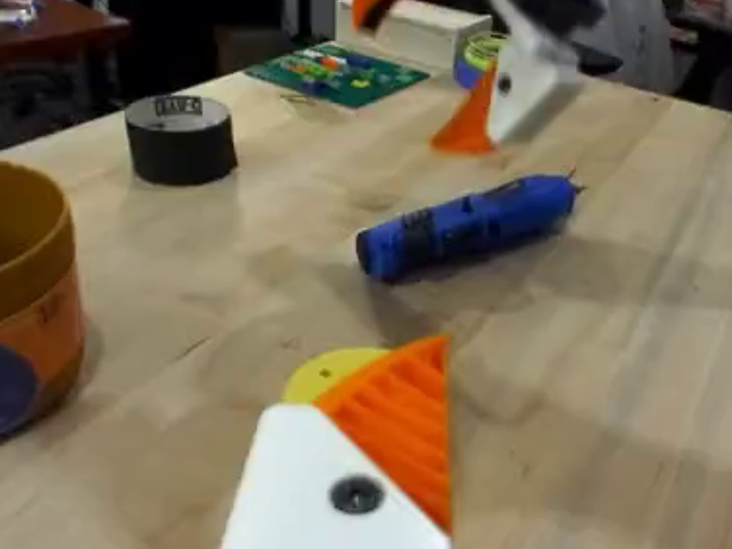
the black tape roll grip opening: 0.084 m.
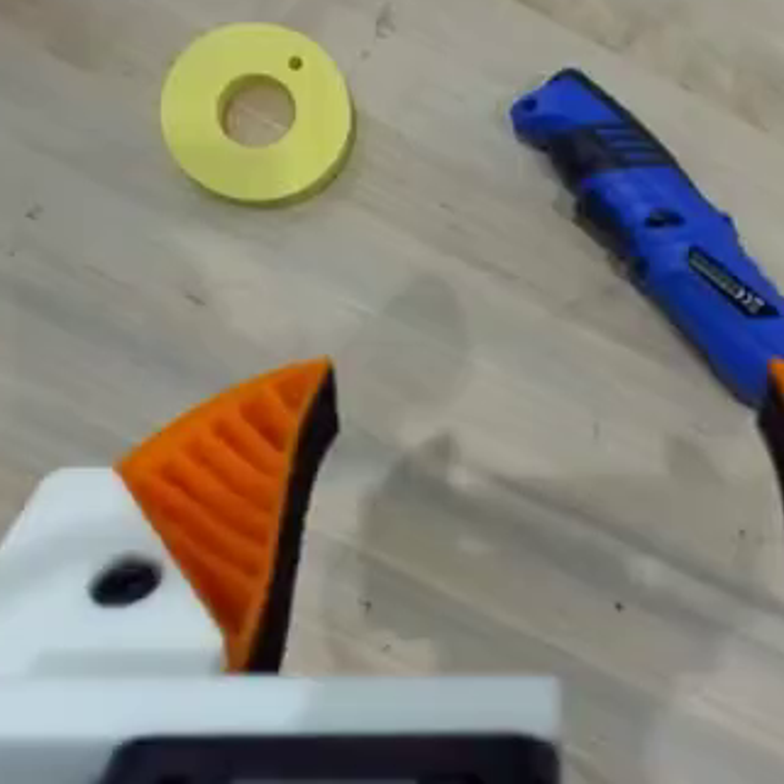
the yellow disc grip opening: 0.089 m.
